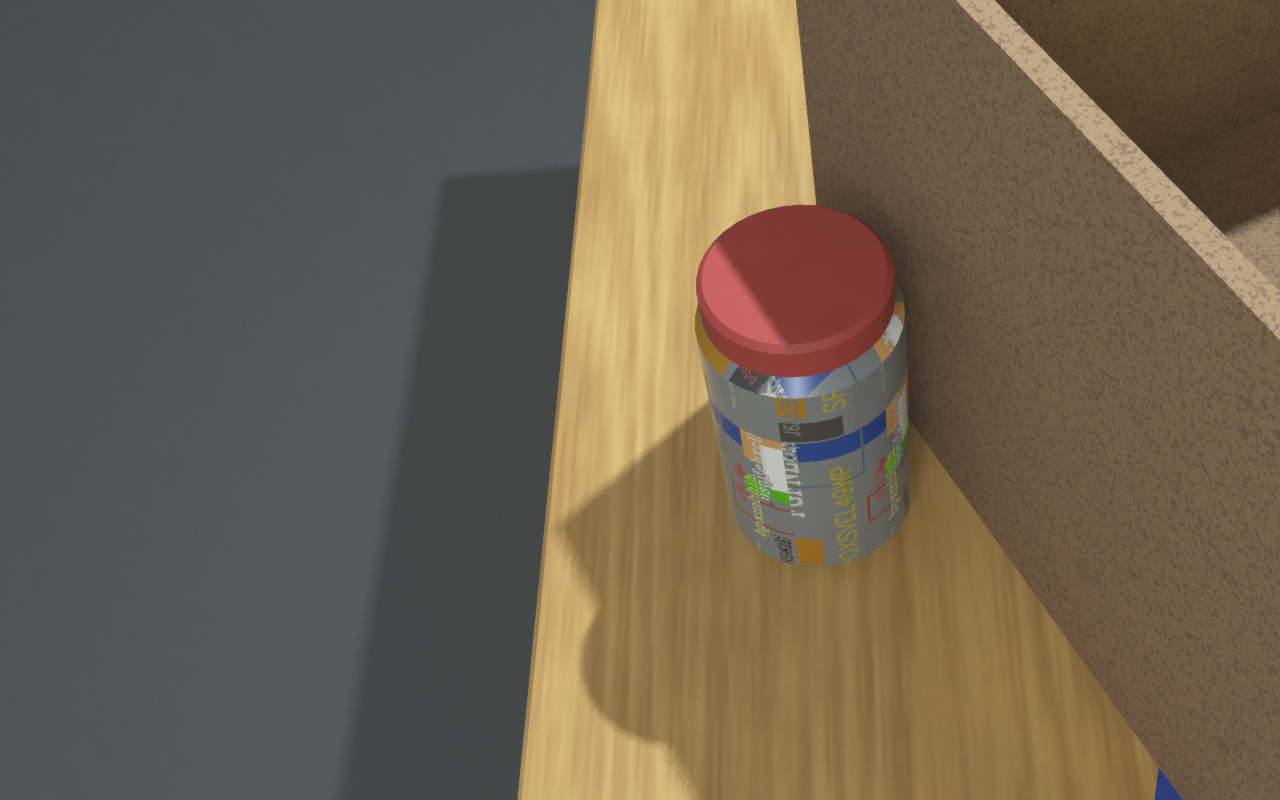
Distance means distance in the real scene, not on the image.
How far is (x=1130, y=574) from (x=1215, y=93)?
10.15 inches

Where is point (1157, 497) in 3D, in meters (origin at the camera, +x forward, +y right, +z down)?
(0.433, 0.135, 0.025)

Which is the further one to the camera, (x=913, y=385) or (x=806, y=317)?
(x=913, y=385)

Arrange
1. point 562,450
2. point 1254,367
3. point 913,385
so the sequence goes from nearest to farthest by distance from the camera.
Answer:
point 1254,367 → point 913,385 → point 562,450

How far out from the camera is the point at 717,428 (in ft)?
1.79

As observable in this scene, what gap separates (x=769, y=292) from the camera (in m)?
0.50

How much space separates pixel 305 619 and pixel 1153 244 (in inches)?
49.06

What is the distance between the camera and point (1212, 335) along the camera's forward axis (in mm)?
368

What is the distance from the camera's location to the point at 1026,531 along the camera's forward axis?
543 mm

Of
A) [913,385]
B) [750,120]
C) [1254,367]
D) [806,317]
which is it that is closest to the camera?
[1254,367]

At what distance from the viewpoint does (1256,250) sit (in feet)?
2.08

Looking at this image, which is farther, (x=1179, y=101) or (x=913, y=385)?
(x=1179, y=101)

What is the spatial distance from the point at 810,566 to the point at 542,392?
1.08m

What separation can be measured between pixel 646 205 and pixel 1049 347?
275 millimetres

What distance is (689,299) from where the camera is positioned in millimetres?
666

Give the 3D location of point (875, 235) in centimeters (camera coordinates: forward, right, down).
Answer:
(50.7, 7.2, -5.0)

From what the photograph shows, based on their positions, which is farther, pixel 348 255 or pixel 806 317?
pixel 348 255

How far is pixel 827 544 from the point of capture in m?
0.56

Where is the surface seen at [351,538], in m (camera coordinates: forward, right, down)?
(1.571, -0.273, 0.131)

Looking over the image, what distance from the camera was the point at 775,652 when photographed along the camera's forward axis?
0.56 m

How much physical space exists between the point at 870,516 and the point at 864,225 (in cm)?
10.5

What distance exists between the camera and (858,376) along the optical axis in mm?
499

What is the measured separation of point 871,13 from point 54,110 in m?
1.75
